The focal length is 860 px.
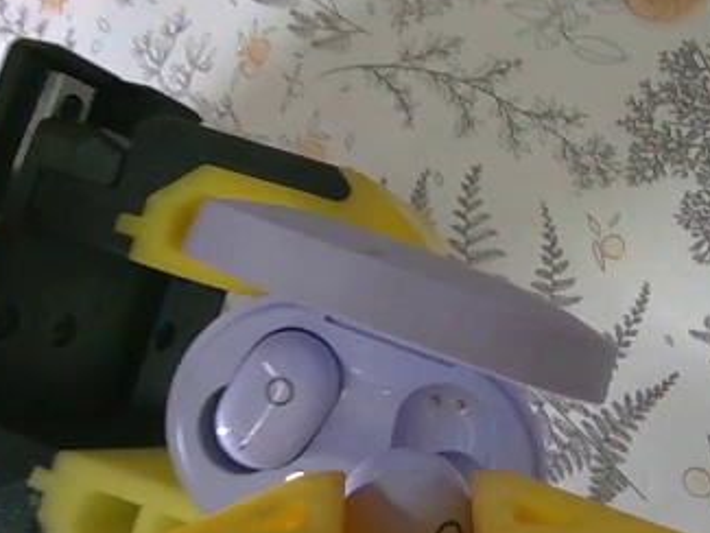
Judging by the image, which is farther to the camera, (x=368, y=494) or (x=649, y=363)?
(x=649, y=363)

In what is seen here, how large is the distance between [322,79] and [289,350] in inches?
8.98

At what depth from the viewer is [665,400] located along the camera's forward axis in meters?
0.25

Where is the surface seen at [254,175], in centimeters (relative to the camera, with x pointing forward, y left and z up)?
(14.5, 1.7, 1.5)

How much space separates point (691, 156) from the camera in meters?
0.26

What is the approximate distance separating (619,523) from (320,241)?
4.3 cm

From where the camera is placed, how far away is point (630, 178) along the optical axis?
0.27m

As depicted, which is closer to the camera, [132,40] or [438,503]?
[438,503]

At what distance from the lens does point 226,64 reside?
36.8 centimetres

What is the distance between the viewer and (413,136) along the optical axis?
1.027ft

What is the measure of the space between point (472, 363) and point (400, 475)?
14 millimetres

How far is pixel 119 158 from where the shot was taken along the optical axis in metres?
0.15

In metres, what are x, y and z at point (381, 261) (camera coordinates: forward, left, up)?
(0.097, -0.003, 0.001)

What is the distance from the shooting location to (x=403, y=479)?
3.65 inches

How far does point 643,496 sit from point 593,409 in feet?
0.09

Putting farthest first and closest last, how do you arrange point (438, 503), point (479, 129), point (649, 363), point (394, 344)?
point (479, 129) → point (649, 363) → point (394, 344) → point (438, 503)

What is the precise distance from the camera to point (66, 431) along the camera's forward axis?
15.9 centimetres

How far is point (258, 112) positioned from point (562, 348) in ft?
0.90

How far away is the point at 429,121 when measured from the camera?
0.31 meters

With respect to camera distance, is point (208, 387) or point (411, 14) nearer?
point (208, 387)

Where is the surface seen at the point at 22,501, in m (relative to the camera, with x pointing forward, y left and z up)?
(0.146, 0.054, -0.038)

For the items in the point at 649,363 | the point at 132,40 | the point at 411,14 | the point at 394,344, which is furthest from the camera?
the point at 132,40

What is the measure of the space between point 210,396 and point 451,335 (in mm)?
53
